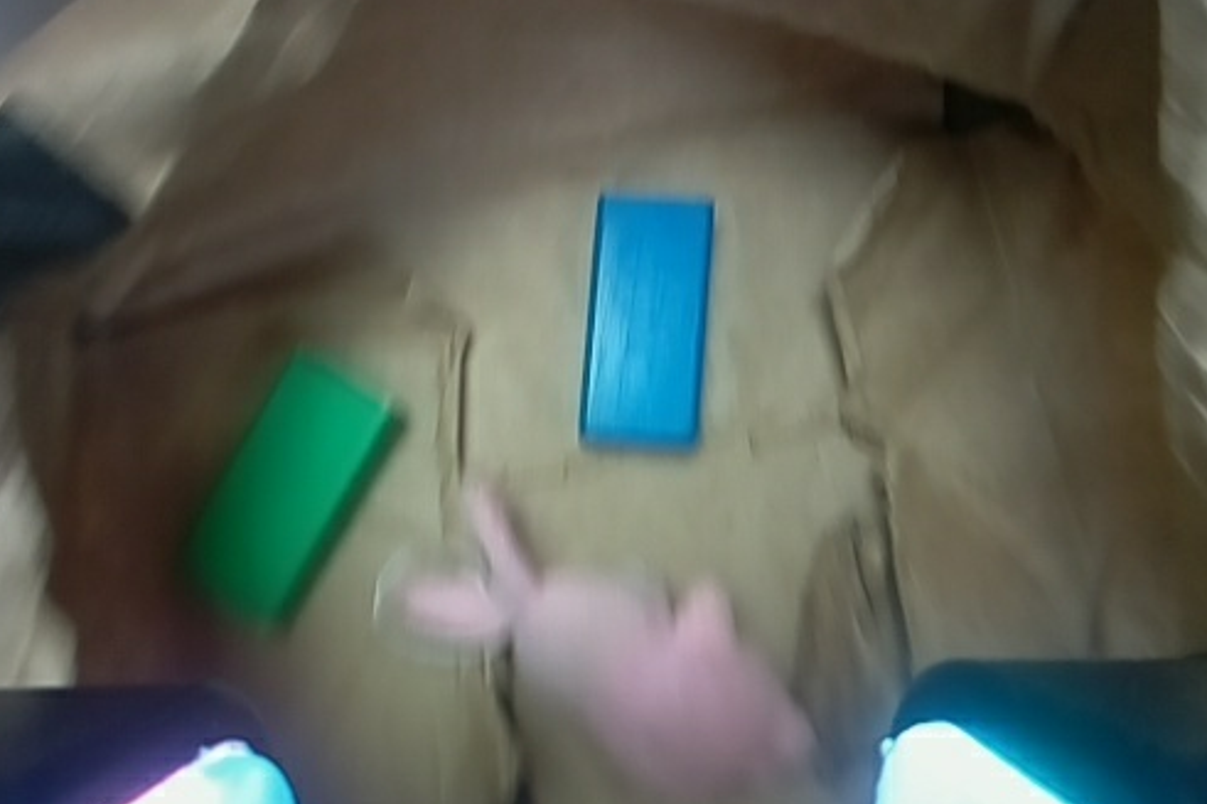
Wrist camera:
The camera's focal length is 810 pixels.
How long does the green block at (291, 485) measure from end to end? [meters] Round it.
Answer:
around 0.07 metres
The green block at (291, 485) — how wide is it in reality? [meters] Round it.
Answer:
around 0.03 metres
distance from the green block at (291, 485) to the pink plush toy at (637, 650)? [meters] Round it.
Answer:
around 0.09 metres
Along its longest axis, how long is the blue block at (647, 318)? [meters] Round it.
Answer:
around 0.06 metres
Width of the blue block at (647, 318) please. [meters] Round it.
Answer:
around 0.03 metres
